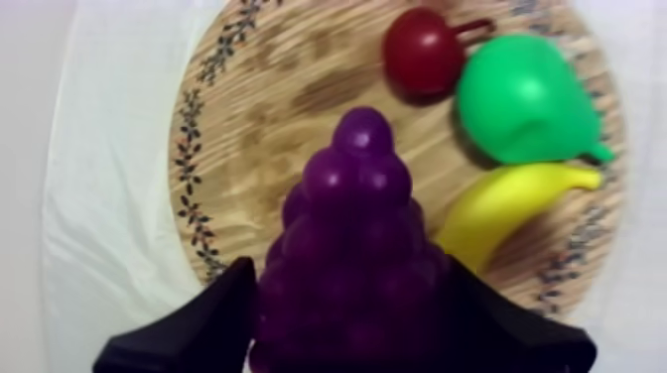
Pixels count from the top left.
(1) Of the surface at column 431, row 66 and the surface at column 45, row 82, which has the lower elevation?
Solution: the surface at column 45, row 82
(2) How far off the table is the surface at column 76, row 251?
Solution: 0mm
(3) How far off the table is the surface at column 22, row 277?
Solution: 26mm
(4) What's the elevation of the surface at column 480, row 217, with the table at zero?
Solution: 36mm
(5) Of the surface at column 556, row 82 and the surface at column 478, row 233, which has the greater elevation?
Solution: the surface at column 556, row 82
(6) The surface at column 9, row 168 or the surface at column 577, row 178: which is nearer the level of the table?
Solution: the surface at column 577, row 178
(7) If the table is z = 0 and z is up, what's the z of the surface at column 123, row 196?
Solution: 0mm
